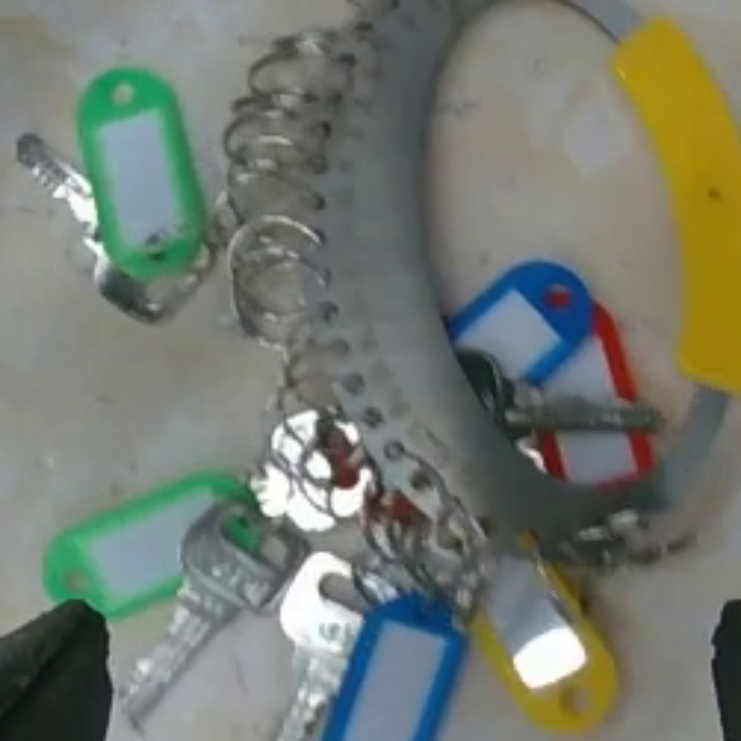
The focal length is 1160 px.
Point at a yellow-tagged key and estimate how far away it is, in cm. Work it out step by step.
Location: (538, 642)
Opposite edges: (493, 574), (599, 723)
Apparent size = sqrt((599 - 493)^2 + (723 - 574)^2) = 183 px
True size: about 3.7 cm
Distance from the camera = focal length * true size / apparent size = 1160 * 3.7 / 183 = 23.5 cm
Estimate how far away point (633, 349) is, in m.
0.245
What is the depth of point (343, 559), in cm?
24.6
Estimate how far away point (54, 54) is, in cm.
25.7
